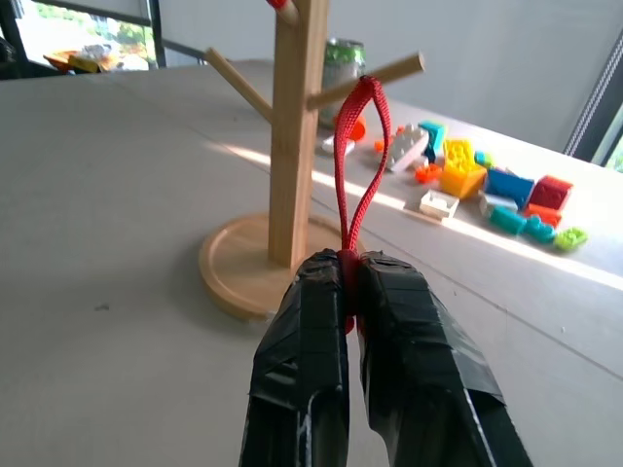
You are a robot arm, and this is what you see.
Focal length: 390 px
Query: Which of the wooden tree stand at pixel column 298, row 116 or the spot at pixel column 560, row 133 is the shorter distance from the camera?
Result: the wooden tree stand at pixel column 298, row 116
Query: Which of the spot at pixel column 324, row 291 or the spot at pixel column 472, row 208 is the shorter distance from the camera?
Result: the spot at pixel column 324, row 291
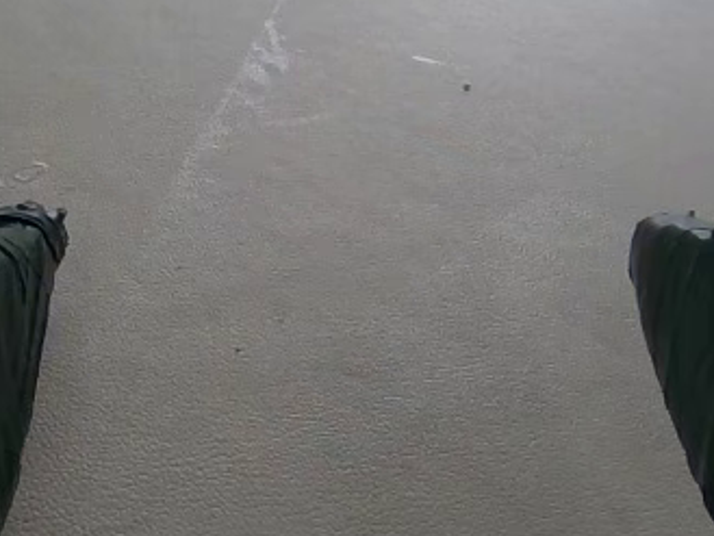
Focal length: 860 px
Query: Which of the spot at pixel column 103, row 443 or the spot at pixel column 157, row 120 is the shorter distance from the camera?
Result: the spot at pixel column 103, row 443
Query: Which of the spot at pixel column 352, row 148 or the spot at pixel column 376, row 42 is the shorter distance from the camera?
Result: the spot at pixel column 352, row 148
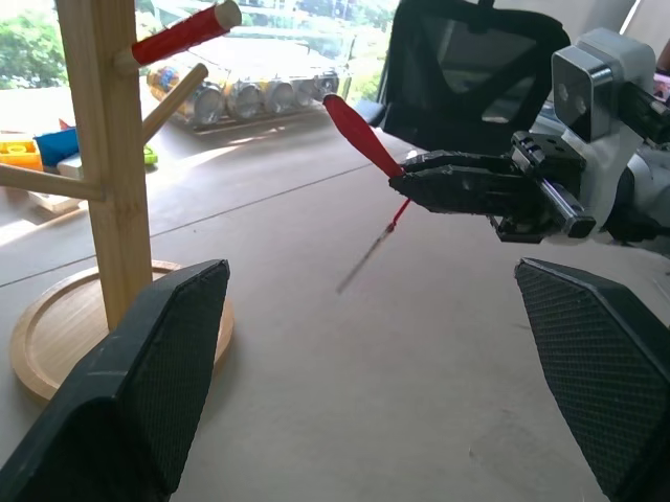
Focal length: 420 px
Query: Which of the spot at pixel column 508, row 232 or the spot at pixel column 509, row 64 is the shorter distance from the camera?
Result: the spot at pixel column 508, row 232
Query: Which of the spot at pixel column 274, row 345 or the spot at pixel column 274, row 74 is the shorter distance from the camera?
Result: the spot at pixel column 274, row 345
